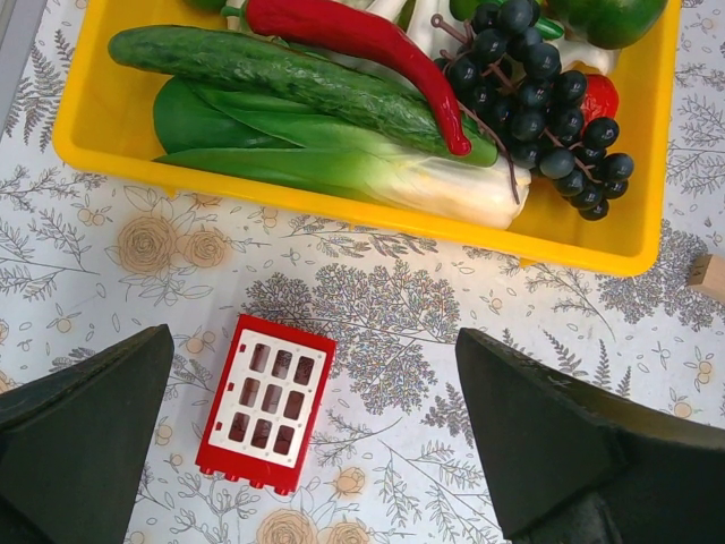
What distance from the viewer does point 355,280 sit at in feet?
1.135

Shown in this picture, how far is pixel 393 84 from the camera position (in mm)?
279

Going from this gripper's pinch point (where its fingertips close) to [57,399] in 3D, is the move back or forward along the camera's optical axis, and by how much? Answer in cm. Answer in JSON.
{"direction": "back", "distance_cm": 6.5}

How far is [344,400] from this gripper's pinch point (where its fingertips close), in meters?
0.198

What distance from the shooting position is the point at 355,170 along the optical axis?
292 mm

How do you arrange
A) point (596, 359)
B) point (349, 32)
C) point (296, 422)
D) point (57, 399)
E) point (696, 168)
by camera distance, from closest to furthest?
point (57, 399) < point (349, 32) < point (296, 422) < point (596, 359) < point (696, 168)

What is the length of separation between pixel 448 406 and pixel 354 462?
2.99 inches

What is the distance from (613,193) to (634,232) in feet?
0.092

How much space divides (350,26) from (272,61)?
51mm

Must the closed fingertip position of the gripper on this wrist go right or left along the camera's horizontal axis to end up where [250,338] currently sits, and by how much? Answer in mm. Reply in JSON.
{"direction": "left", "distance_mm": 54}

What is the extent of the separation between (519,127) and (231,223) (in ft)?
0.640

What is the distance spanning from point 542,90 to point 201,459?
0.294 meters

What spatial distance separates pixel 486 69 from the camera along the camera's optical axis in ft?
0.984

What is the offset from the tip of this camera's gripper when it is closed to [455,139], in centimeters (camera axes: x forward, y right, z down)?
(12.2, 6.6, -9.2)

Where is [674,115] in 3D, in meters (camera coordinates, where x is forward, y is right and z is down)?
(0.403, 0.243, -0.123)

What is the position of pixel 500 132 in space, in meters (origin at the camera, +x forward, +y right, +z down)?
(0.306, 0.083, -0.085)

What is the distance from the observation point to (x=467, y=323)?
0.354m

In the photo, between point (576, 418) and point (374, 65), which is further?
point (374, 65)

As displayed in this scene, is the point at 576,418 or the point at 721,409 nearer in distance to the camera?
the point at 576,418

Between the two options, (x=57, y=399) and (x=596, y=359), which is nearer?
(x=57, y=399)

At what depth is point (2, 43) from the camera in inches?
13.20

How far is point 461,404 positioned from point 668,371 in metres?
0.158

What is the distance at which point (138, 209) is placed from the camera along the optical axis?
0.329 metres

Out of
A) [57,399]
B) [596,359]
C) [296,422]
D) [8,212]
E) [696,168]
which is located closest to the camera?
[57,399]

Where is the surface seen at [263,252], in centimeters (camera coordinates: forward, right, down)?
(33.9, -7.0, -1.4)

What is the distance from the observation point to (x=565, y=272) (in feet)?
1.217

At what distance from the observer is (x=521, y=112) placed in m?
0.290
